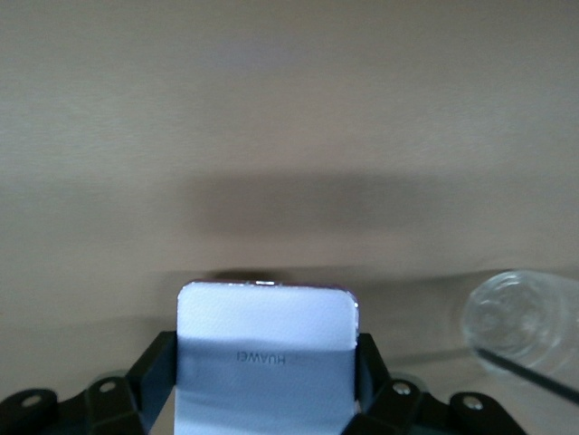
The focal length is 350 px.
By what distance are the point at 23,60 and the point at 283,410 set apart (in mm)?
184

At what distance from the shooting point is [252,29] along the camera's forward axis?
0.164m

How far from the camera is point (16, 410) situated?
0.317 ft

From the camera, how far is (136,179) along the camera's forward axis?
0.166 meters

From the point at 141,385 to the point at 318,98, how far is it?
0.470 ft

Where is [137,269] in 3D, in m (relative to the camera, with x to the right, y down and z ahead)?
(-0.076, 0.025, 0.172)

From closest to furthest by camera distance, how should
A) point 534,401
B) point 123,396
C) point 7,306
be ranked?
point 123,396 → point 7,306 → point 534,401

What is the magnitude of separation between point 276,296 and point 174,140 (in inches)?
3.49

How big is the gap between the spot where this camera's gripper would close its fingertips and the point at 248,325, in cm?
3.2

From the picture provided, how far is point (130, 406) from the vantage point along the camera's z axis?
99 millimetres

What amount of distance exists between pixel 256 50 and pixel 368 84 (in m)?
0.058

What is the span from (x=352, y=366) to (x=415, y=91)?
0.446 ft

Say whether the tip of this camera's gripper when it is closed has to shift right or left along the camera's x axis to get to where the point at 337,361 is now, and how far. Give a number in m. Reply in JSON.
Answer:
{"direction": "right", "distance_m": 0.029}

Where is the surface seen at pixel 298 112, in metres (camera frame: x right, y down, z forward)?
(0.004, -0.052, 0.172)

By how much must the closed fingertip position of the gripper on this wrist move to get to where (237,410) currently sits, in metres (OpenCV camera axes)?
(-0.011, 0.016, -0.027)

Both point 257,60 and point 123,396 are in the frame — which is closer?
point 123,396

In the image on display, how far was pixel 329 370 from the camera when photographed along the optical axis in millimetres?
135

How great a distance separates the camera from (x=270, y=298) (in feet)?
0.454

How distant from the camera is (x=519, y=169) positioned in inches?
7.63

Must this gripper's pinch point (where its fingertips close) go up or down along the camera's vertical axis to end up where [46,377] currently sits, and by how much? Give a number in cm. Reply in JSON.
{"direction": "down", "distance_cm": 1.9}

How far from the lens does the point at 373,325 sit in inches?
7.67

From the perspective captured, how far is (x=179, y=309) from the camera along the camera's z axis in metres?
0.143

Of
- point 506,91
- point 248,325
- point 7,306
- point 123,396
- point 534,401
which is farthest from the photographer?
point 534,401

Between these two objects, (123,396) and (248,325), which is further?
(248,325)

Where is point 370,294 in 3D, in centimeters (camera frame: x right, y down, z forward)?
(4.3, 4.2, 19.2)

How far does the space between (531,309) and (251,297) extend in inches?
6.92

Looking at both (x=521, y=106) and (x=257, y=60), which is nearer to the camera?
(x=257, y=60)
